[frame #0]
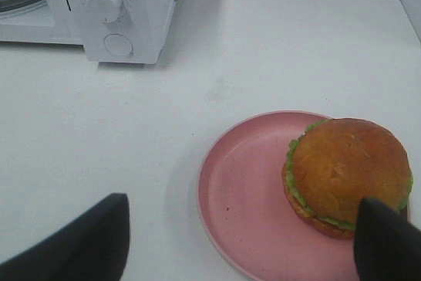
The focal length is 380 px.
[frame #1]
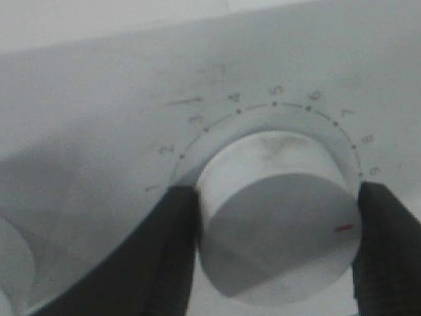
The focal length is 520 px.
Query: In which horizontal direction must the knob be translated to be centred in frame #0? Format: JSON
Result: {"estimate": "right"}
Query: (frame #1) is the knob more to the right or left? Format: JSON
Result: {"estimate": "right"}
